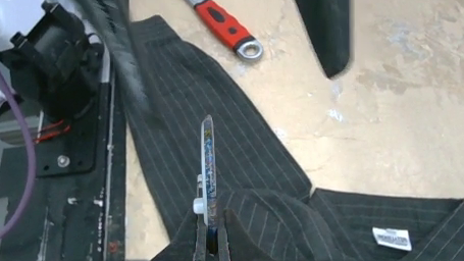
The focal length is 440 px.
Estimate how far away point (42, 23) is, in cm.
45.4
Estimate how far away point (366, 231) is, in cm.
42.9
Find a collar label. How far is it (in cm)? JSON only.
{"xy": [391, 238], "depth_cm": 42.1}
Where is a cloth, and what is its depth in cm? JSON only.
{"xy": [303, 225], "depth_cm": 35.9}
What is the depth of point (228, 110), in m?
0.530
